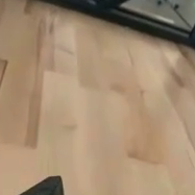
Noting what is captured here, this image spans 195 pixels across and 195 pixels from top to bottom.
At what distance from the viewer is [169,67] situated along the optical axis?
60.8 centimetres

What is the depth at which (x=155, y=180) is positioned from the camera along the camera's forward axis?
1.053 feet

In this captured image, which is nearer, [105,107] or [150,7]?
[105,107]

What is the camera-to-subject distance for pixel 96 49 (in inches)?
21.92

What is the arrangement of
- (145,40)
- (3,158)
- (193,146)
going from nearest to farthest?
(3,158) < (193,146) < (145,40)

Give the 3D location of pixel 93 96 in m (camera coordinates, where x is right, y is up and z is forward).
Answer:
(-0.004, 0.001, 0.420)

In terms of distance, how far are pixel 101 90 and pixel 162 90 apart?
0.372 feet

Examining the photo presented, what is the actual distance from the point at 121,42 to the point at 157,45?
103 millimetres

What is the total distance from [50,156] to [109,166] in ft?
0.187

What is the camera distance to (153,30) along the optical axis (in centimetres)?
73.7

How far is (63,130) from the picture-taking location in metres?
0.341

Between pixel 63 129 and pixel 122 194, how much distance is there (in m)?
0.093

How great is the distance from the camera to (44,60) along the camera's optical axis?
1.509 feet

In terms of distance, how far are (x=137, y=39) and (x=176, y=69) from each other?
0.114 m

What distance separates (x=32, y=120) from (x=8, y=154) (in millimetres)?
59

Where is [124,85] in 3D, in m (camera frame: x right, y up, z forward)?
(0.039, 0.017, 0.480)

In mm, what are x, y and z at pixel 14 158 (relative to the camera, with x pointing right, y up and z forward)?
(-70, -52, 286)

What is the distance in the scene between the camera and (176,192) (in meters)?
0.315

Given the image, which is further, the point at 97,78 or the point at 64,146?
the point at 97,78

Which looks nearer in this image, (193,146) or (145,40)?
(193,146)

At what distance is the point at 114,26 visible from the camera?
0.694m

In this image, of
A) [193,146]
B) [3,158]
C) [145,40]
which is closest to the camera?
[3,158]

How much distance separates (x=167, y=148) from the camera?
0.377 meters
